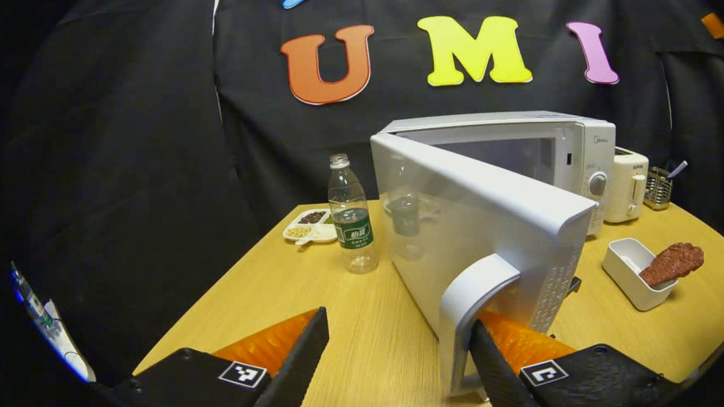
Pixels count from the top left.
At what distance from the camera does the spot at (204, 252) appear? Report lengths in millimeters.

about 738mm

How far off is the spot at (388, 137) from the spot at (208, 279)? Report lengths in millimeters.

about 787mm

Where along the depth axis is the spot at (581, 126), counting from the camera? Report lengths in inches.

about 11.0in

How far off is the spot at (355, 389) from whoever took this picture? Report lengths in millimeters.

about 219mm

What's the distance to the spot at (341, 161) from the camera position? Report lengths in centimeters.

about 38.8cm

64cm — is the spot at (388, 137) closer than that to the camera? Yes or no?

yes

